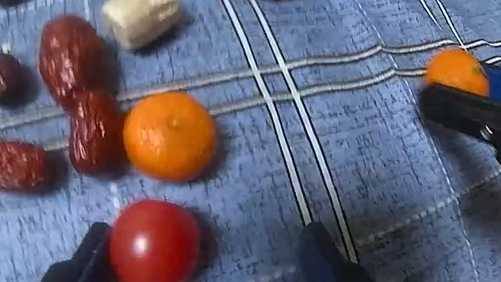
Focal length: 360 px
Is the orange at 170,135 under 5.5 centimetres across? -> Yep.
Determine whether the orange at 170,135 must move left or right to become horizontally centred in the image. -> Right.
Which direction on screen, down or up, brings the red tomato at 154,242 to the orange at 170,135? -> Up.
